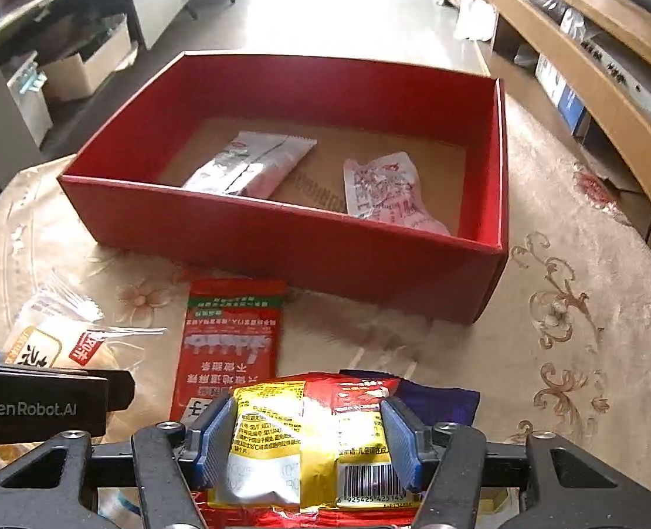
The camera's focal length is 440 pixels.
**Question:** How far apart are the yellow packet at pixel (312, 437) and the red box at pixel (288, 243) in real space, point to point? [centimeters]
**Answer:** Best guess: 12.8cm.

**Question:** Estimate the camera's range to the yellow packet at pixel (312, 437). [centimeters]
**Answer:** That's 11.9cm.

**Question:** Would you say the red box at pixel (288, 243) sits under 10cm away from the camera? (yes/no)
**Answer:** No

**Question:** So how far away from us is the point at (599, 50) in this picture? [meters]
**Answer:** Estimated at 0.431m.

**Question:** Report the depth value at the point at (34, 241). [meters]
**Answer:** Roughly 0.302m.

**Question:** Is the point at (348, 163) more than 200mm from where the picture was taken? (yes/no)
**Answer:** Yes

